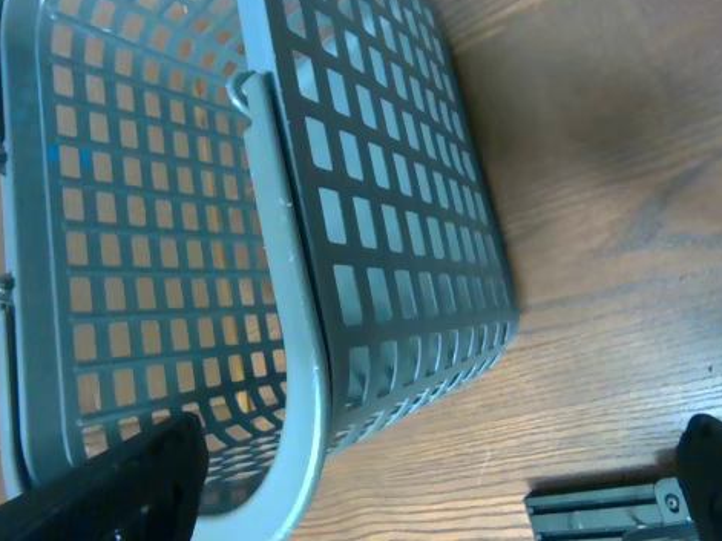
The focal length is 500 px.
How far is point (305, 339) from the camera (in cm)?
16.3
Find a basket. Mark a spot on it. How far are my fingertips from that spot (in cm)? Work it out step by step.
Where the fingertips would meet: at (432, 442), depth ≈ 9.5 cm
Basket: at (255, 282), depth ≈ 42.4 cm
Forward = object depth - fingertip depth = 42.4 - 9.5 = 32.9 cm
Right of the fingertips ≈ -15.4 cm
Down from the fingertips ≈ -1.9 cm
Distance = √(forward² + right² + down²) = √(32.9² + (-15.4)² + (-1.9)²) = 36.4 cm
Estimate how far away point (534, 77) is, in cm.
41.8
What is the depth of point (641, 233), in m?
0.367
